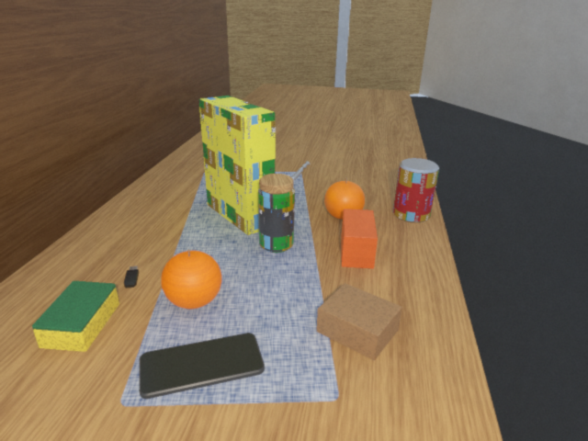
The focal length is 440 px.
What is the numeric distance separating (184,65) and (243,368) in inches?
54.87

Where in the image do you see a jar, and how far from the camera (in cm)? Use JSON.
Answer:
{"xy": [276, 212], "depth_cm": 71.2}

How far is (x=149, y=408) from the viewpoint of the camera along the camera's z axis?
1.548ft

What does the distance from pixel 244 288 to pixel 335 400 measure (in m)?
0.23

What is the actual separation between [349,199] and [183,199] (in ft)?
1.18

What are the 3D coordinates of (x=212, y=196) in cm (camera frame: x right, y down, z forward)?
(-16.3, -4.9, 88.2)

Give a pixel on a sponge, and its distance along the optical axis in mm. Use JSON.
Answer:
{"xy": [76, 316], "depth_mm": 546}

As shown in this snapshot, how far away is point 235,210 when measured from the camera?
32.19 inches

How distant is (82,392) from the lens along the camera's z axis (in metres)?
0.49

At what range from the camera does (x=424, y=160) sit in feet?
2.83

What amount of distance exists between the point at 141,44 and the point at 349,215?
94.9 centimetres

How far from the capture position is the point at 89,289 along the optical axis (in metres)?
0.59

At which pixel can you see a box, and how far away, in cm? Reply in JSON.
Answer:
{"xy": [358, 239], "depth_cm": 69.4}

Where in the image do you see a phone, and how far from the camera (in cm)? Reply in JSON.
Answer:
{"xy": [198, 365], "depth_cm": 51.5}

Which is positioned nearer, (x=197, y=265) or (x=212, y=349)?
(x=212, y=349)

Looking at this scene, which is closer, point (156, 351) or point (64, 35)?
point (156, 351)

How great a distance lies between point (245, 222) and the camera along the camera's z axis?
79.8cm

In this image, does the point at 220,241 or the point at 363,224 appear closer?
the point at 363,224

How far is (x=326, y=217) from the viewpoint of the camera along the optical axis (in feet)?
2.88

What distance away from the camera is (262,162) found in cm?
76.2

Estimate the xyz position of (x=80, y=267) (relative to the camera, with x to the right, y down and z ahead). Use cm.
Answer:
(-34.2, 7.6, 70.6)
